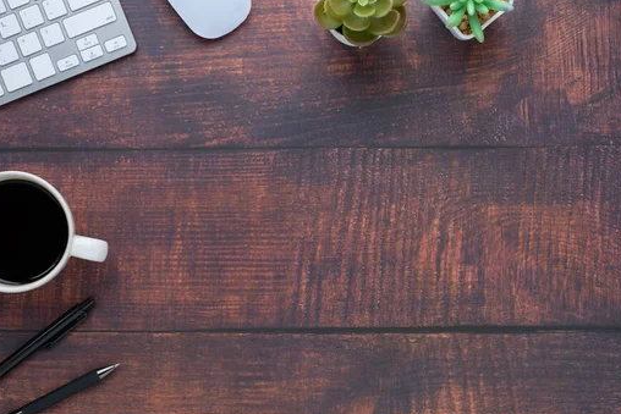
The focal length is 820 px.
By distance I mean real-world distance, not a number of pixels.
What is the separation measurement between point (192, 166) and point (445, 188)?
25 centimetres

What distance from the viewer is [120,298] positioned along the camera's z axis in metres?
0.81

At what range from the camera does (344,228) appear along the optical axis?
816 millimetres

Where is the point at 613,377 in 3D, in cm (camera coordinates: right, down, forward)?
(30, 17, 82)

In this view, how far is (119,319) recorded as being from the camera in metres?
0.80

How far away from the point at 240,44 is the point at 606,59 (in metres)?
0.37

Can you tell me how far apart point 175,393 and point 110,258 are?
0.49 feet

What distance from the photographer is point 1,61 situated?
79cm

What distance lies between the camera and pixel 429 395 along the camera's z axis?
0.82m

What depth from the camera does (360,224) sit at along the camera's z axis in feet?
2.68

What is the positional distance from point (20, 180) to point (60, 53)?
0.44 ft

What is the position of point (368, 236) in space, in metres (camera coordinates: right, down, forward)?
(0.06, 0.03, 0.82)

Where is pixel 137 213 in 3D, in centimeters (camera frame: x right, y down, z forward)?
(-17, 1, 81)

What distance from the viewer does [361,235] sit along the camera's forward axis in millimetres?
816

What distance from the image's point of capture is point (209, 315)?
0.81 m

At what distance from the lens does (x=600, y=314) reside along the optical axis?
0.82m

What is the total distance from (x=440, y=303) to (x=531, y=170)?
0.16 meters

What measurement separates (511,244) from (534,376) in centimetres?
13
